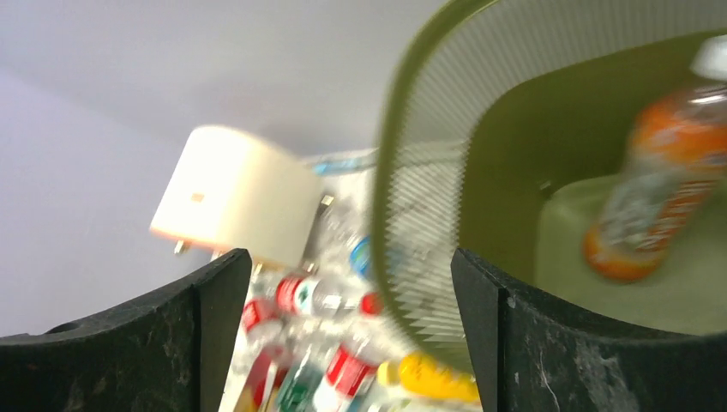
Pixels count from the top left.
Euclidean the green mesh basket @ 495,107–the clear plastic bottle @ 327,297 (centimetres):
37.5
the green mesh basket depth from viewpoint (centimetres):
31.6
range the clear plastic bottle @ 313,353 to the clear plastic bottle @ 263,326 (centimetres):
9.8
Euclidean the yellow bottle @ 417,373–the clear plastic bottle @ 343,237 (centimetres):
28.4
